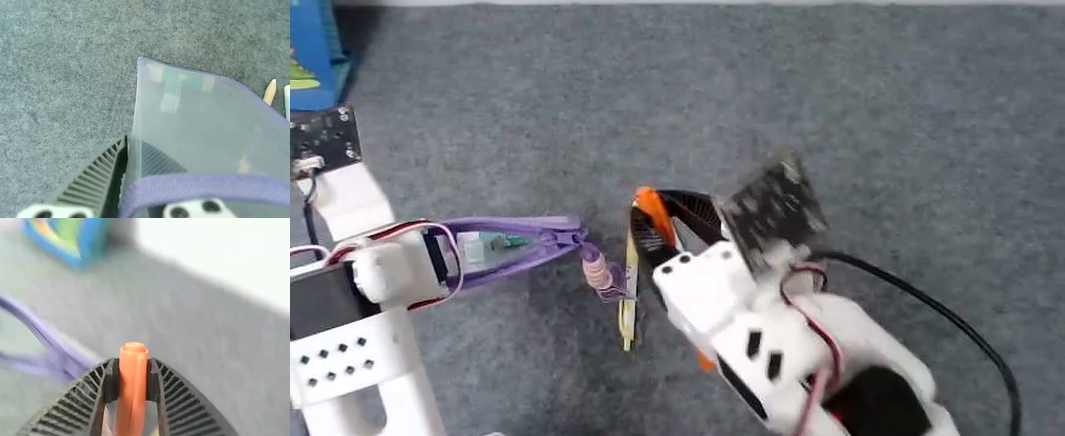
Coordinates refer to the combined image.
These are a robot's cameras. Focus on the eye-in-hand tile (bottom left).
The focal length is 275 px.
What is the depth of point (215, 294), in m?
0.513
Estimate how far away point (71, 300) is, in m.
0.488
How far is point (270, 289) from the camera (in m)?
0.476
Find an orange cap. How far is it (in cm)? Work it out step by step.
Pixel: (131, 385)
Endpoints: (119, 392), (145, 394)
Span in pixels = √((145 − 119)² + (394 − 392)²) = 26 px
Actual span ≈ 1.2 cm
Distance = focal length × actual span ÷ span in pixels = 275 × 1.2 ÷ 26 = 12.7 cm
